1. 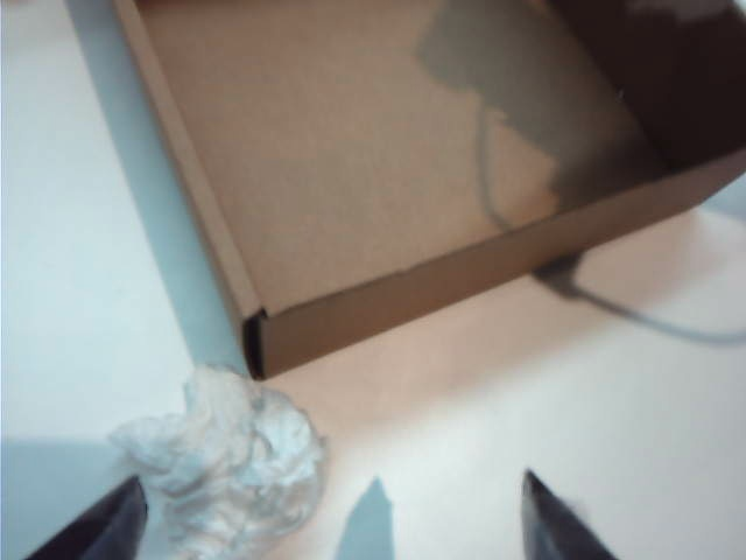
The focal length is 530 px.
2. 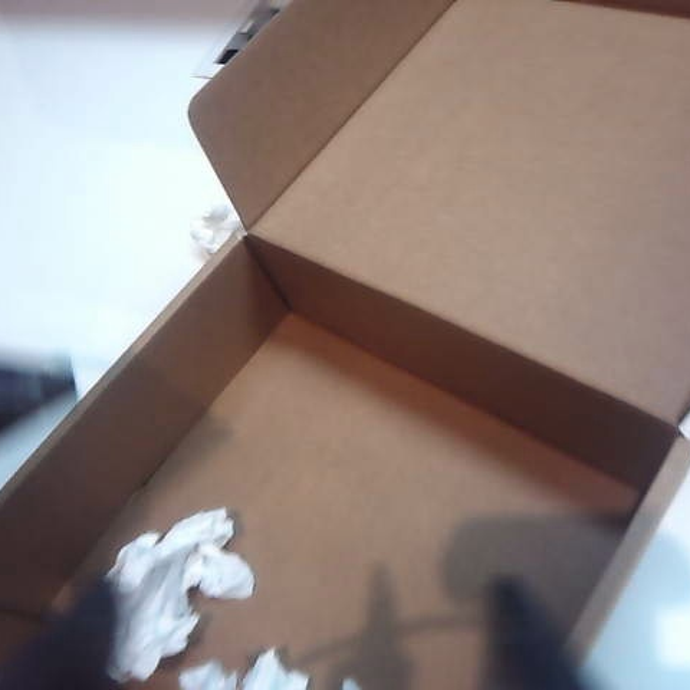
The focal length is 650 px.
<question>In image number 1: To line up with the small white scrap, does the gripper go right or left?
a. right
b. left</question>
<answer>b</answer>
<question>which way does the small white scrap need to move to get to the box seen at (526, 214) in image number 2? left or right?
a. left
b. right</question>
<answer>b</answer>
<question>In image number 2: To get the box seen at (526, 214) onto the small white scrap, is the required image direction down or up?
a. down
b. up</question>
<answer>a</answer>
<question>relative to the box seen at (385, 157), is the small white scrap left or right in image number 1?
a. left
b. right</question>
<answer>a</answer>
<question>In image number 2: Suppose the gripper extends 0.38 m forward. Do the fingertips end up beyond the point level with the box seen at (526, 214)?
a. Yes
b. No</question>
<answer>a</answer>
